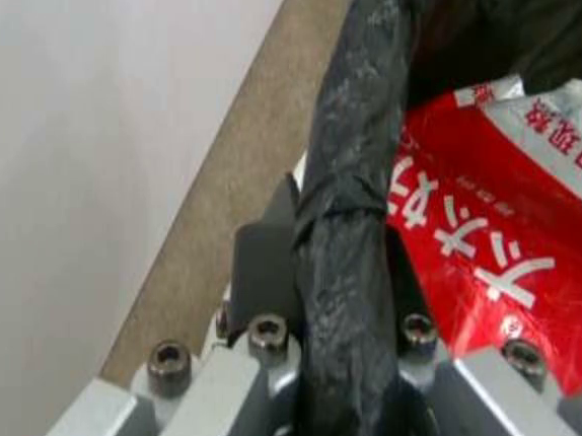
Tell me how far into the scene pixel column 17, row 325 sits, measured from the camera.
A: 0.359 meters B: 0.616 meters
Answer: A
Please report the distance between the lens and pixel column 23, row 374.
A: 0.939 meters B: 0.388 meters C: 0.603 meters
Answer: B
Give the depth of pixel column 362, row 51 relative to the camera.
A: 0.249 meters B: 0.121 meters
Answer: B
